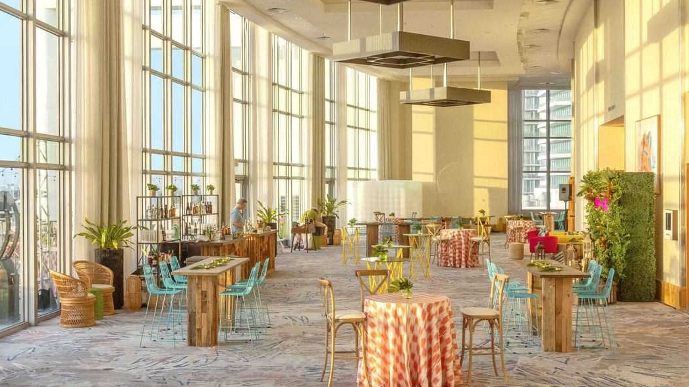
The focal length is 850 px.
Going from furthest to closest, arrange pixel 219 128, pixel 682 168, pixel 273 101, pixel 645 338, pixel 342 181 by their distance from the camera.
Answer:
pixel 342 181
pixel 273 101
pixel 219 128
pixel 682 168
pixel 645 338

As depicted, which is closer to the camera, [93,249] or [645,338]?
[645,338]

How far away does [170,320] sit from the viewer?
11.3 meters

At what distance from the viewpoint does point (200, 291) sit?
9.80m

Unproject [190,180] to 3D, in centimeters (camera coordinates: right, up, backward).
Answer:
(-312, 27, -1752)

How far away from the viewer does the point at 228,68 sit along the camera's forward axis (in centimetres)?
1898

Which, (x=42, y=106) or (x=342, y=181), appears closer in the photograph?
(x=42, y=106)

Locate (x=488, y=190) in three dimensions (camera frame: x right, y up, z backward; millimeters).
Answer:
(5486, 123, -32422)

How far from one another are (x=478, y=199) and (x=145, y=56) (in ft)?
64.2

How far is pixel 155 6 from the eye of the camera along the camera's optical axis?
51.4ft

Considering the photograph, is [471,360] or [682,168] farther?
[682,168]

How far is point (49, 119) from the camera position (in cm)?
1165

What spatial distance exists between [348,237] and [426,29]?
6.03 m

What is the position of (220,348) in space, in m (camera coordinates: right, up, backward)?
(-1.36, -1.70, -9.60)

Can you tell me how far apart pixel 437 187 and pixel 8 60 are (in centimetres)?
2309

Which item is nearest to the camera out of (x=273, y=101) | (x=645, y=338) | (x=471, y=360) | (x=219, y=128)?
(x=471, y=360)

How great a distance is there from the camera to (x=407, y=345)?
7313 millimetres

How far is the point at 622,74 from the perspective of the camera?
1581cm

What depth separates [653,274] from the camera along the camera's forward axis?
13.0 metres

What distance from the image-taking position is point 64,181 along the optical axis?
39.4ft

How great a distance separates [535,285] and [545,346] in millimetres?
1162

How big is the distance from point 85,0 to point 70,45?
2.27ft

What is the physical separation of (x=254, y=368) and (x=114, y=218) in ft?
17.4
